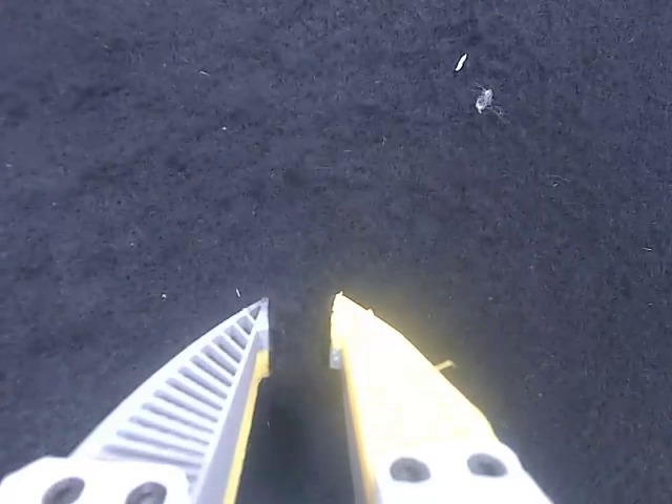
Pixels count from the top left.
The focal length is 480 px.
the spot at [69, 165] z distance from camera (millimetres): 144
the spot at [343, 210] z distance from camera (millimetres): 162
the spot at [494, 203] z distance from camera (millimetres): 177
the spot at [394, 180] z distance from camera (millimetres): 168
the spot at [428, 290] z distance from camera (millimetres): 166
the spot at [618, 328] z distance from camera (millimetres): 184
